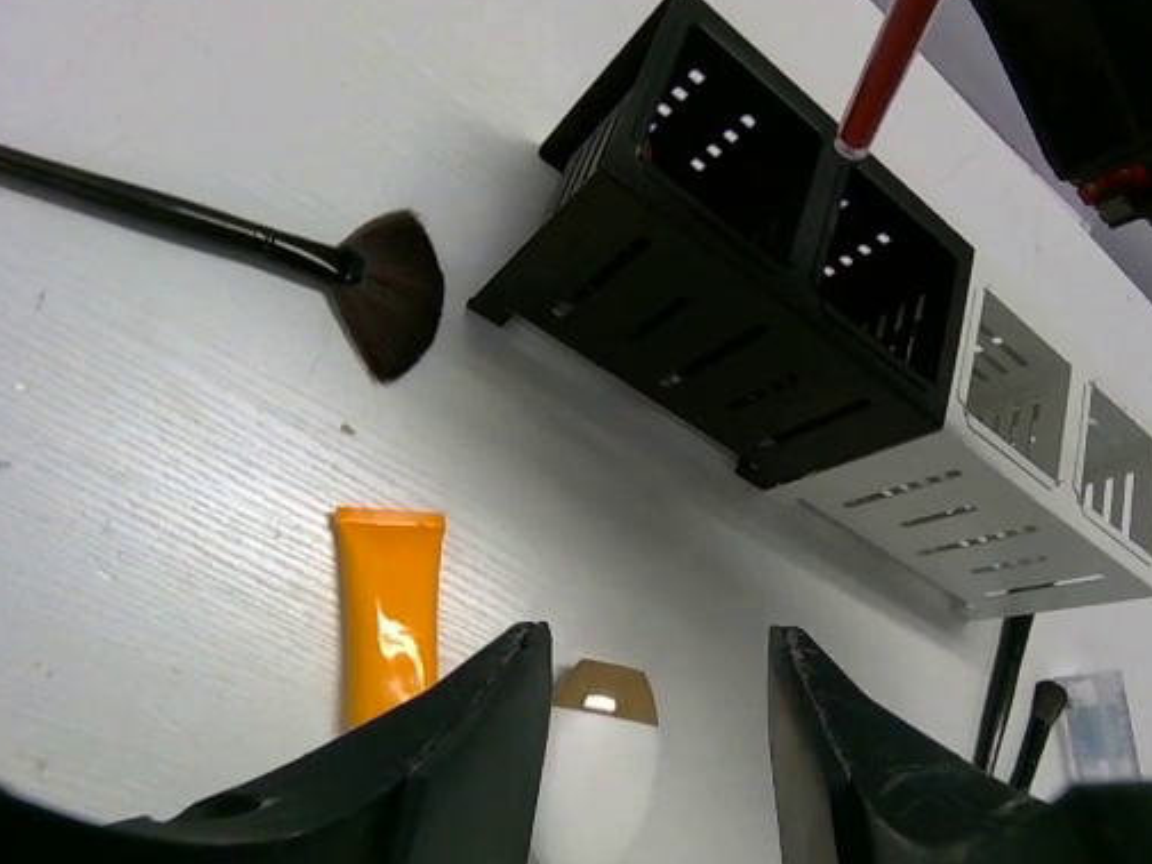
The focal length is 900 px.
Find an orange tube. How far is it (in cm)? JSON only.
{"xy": [389, 547], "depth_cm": 37.3}
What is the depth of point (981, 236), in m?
0.679
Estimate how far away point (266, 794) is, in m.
0.078
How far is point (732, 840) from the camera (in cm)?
45.7
